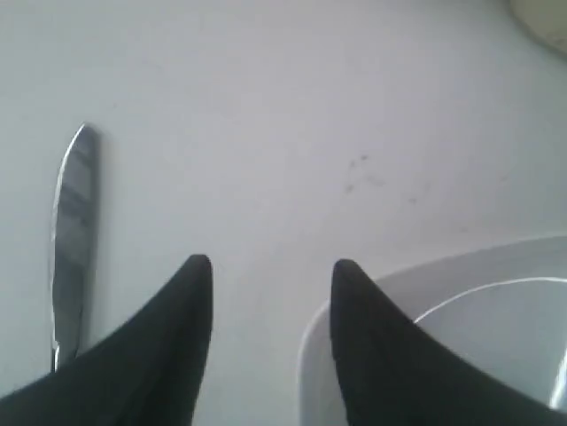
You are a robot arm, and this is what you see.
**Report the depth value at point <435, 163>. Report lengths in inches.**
9.6 in

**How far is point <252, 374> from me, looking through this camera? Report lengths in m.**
0.208 m

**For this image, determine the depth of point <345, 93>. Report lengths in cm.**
24.5 cm

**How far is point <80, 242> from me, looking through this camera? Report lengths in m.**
0.212 m

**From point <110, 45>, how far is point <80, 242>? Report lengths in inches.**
4.1 in

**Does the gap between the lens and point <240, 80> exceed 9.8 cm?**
yes

